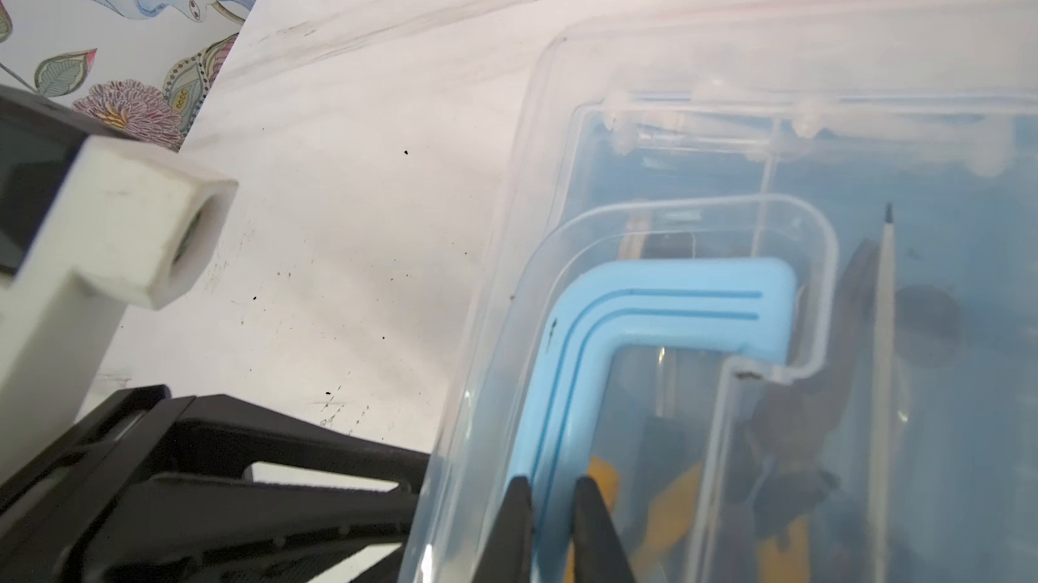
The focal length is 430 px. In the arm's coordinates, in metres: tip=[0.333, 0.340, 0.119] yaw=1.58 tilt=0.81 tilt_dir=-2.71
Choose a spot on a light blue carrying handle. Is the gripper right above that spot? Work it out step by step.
Light blue carrying handle: pixel (712, 304)
Going straight down, the gripper lands at: (544, 506)
Error right in the image ≈ 0.038 m
Error up in the image ≈ 0.041 m
Image right, in the arm's axes = (cos(yaw), sin(yaw)) = (cos(1.58), sin(1.58)) = (-0.009, 1.000)
Image up, in the arm's axes = (-sin(yaw), cos(yaw)) = (-1.000, -0.009)
Move = error right × image right + error up × image up = 0.038 × (-0.009, 1.000) + 0.041 × (-1.000, -0.009) = (-0.041, 0.038) m
New position = tip + move = (0.333, 0.340) + (-0.041, 0.038) = (0.292, 0.378) m
Length of the move = √((-0.041)² + 0.038²) = 0.056 m
Lined up (within 0.02 m)? 0.056 ≥ 0.02, so no
